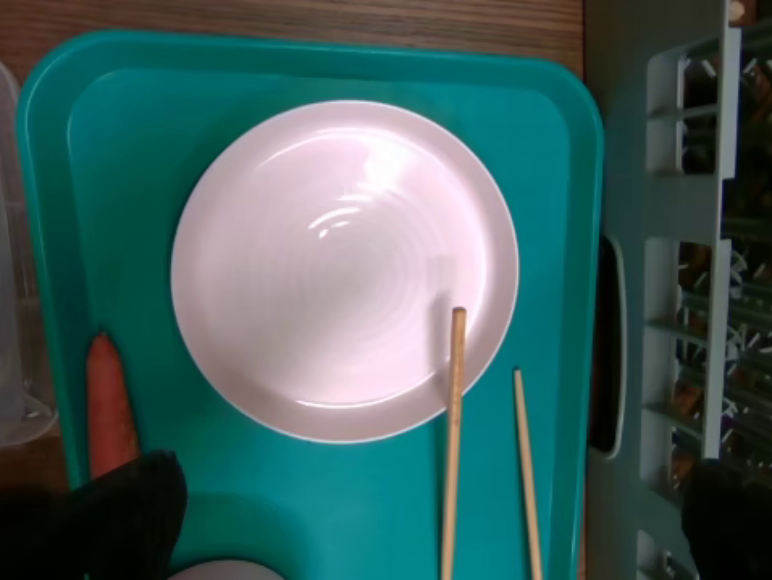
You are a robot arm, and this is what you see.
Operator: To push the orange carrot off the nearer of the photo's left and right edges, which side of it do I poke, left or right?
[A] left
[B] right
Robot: [B] right
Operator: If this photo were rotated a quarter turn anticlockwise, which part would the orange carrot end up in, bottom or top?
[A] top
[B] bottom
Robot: [B] bottom
